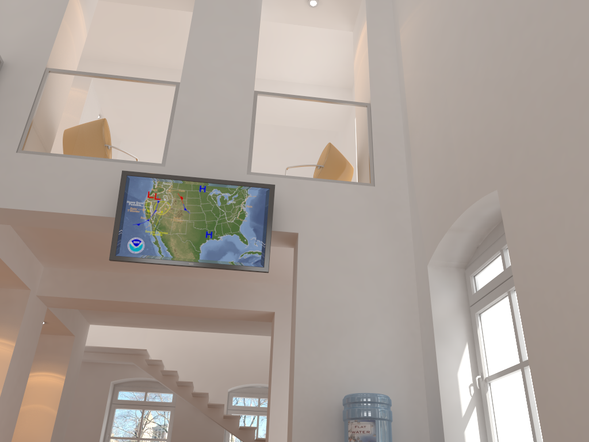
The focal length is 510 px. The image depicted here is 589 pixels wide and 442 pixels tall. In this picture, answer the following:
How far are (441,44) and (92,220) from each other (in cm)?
359

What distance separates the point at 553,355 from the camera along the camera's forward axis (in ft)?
8.61

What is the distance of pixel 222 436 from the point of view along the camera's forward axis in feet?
32.2

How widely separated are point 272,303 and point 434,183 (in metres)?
3.31

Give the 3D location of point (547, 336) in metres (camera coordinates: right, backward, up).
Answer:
(1.33, -2.69, -0.61)

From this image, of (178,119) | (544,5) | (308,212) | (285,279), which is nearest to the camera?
(544,5)

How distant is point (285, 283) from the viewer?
23.4 feet

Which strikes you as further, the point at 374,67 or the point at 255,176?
the point at 374,67

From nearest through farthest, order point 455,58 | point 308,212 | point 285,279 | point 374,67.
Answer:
point 455,58
point 308,212
point 374,67
point 285,279

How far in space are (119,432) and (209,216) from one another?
29.5 ft

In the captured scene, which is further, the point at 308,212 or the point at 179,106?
the point at 179,106

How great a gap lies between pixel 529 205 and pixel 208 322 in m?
6.84

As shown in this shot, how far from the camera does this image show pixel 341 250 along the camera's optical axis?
15.8ft

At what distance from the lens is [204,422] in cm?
988

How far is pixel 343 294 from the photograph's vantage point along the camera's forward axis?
4.61m

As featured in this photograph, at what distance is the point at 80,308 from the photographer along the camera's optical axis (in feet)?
23.4

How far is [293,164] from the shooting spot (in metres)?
5.22

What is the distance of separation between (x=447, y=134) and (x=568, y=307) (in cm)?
212

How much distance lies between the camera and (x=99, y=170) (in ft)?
16.0

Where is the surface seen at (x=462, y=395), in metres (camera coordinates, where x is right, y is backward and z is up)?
(1.32, -4.02, -1.37)

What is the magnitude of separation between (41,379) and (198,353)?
10.3ft

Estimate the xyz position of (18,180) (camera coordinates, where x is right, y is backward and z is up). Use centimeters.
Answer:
(-256, -473, 38)

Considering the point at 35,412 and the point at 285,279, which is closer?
the point at 285,279
